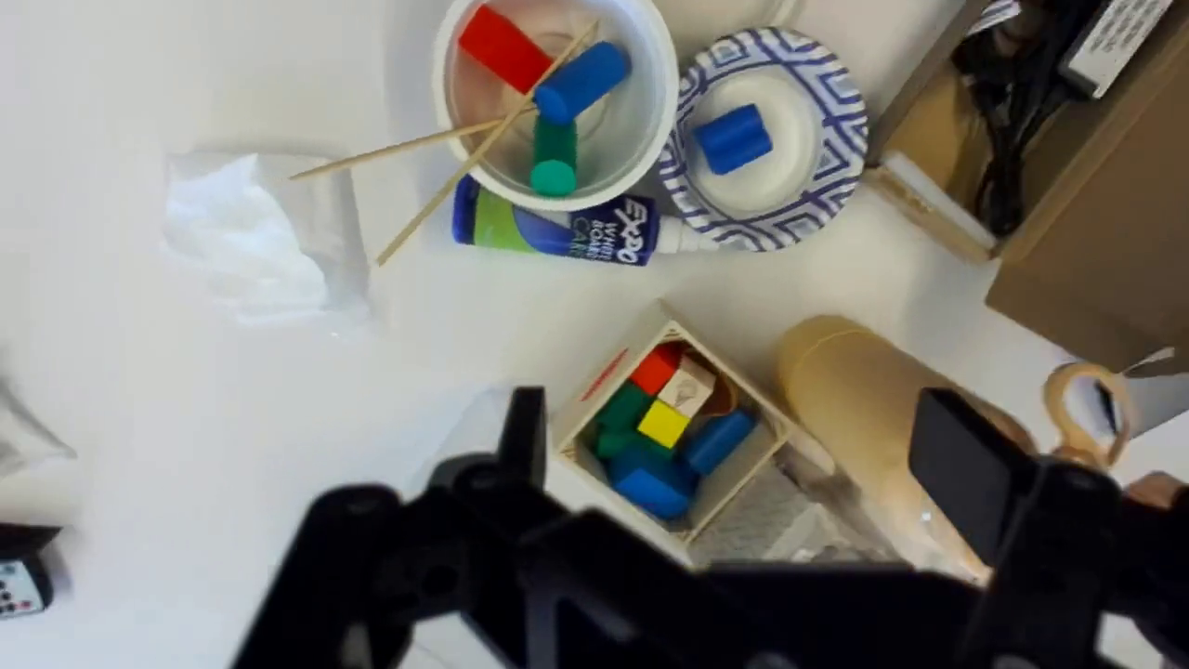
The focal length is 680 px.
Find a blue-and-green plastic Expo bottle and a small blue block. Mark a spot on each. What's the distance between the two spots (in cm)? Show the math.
Blue-and-green plastic Expo bottle: pixel (558, 223), depth: about 47.5 cm
Small blue block: pixel (733, 138), depth: about 48.8 cm
Gap in the image plane: about 13.9 cm
Depth gap = 48.8 - 47.5 = 1.3 cm
Distance = sqrt(gap in the image plane^2 + depth gap^2) = sqrt(13.9^2 + 1.3^2) = 14.0 cm
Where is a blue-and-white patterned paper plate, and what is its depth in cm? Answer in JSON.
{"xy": [840, 153], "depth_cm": 50.4}
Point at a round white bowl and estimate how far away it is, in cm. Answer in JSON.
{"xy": [646, 120], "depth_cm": 46.5}
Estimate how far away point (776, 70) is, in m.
0.494
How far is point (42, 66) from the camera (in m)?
0.449
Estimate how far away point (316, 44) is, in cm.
46.2
